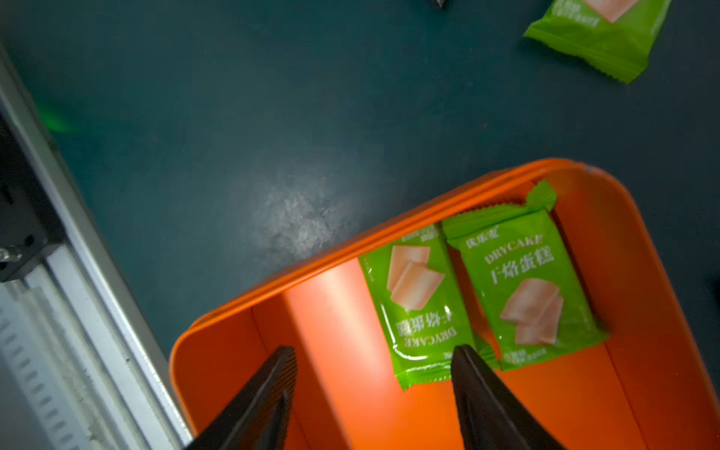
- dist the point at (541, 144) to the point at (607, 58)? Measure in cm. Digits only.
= 4.5
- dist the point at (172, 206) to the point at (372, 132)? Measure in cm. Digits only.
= 14.4
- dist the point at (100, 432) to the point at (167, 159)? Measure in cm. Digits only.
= 20.8
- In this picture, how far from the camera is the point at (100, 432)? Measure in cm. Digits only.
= 19.7
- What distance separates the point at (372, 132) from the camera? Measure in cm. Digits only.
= 14.6
